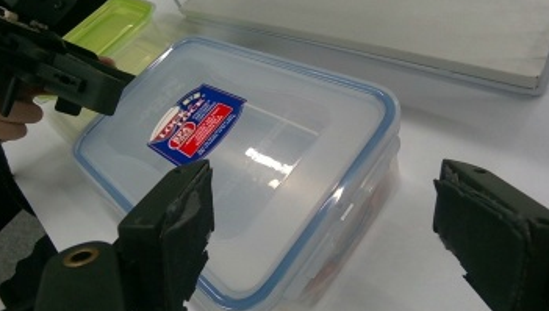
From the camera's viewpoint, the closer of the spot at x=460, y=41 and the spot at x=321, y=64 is the spot at x=460, y=41.
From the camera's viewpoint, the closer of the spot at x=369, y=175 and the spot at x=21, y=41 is the spot at x=369, y=175.
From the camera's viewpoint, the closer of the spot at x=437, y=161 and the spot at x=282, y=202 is the spot at x=282, y=202.
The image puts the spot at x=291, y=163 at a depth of 155 millimetres.
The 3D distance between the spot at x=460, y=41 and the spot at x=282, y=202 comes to 180 millimetres.
